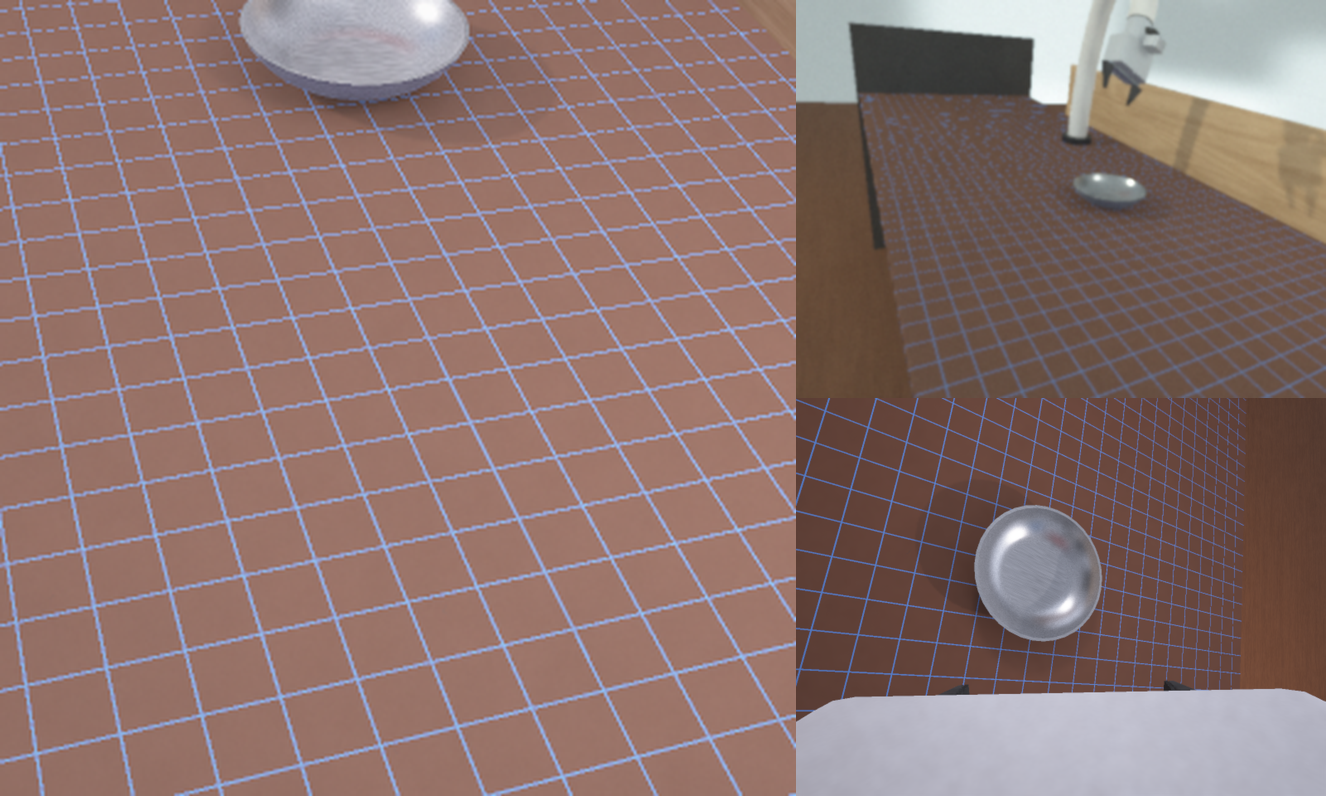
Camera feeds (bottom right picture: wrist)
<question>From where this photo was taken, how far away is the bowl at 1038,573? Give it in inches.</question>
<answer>Approximately 11.7 in</answer>
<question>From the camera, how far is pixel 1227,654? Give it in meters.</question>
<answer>Approximately 0.446 m</answer>
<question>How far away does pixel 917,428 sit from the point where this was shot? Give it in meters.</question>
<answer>Approximately 0.258 m</answer>
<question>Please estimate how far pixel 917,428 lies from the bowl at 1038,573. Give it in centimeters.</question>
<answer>Approximately 18.7 cm</answer>
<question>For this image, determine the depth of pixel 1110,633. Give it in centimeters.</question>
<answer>Approximately 34.0 cm</answer>
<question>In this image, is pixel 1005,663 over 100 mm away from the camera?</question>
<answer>Yep</answer>
